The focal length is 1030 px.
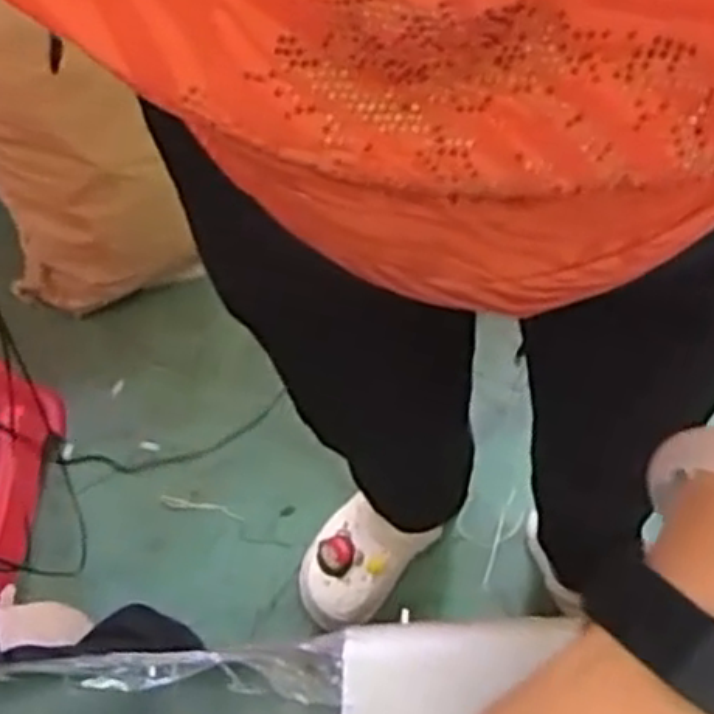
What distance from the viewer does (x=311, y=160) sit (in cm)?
27.8

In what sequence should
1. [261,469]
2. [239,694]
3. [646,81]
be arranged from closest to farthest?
[646,81], [239,694], [261,469]

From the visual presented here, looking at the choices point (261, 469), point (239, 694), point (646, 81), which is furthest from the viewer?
point (261, 469)

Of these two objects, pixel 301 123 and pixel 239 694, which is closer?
pixel 301 123

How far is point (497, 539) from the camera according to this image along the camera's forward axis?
1.16m

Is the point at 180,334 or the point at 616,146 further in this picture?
the point at 180,334

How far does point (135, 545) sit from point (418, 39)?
3.259 ft

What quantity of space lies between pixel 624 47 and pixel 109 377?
1067mm

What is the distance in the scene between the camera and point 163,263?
121.7 cm

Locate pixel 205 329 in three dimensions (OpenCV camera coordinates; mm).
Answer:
(-185, -32, 1271)

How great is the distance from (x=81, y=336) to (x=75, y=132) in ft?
0.96

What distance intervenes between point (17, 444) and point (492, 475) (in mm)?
532

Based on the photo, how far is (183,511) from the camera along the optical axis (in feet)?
3.93

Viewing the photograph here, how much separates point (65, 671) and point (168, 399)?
84.0cm

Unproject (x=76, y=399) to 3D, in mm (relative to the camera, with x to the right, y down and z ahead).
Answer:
(-335, 52, 1233)

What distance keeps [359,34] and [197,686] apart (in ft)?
0.87

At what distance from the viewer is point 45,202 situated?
1.19 meters

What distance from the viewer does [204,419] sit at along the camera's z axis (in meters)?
1.23

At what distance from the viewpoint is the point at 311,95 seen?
27.1 centimetres

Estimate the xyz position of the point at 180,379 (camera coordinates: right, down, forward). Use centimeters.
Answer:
(-21.3, 2.8, 125.0)

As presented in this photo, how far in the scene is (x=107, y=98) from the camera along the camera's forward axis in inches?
40.73

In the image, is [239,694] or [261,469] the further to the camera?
[261,469]

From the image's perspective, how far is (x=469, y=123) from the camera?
0.27 metres
